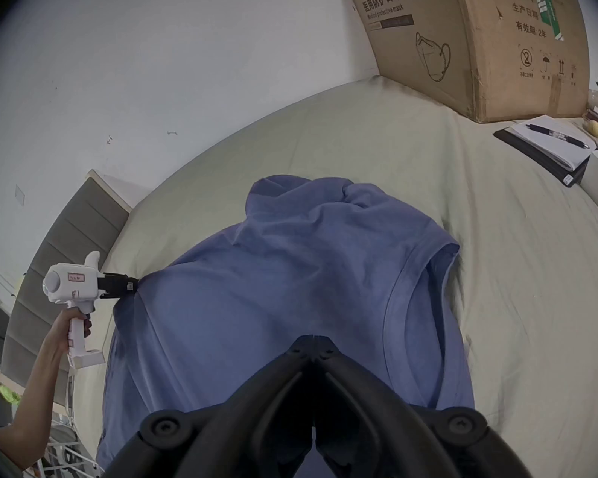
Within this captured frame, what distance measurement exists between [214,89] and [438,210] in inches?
36.05

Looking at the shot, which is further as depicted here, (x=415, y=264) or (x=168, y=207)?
(x=168, y=207)

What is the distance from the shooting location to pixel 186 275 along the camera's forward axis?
0.960ft

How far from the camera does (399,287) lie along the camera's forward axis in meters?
0.164

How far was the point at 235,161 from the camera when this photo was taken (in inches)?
22.12

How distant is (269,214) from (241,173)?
0.898 ft

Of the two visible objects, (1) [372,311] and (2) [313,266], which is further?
(2) [313,266]

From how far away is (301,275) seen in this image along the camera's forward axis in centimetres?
21.4

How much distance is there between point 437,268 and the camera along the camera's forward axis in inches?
6.26

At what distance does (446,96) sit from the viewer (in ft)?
1.088

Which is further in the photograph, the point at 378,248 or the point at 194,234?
the point at 194,234

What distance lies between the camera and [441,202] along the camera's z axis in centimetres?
20.8

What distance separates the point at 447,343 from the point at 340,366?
112 mm

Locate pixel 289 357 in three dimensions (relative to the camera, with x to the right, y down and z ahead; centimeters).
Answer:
(-0.4, 5.1, 8.3)

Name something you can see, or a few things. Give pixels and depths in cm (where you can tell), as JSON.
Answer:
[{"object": "pen", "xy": [558, 136]}, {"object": "shirt", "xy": [282, 273], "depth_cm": 22.6}]

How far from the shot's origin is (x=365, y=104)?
46.8 centimetres

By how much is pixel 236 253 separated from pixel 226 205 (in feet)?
0.570

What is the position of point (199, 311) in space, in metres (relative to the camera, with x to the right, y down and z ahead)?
(-0.129, 0.092, 0.246)
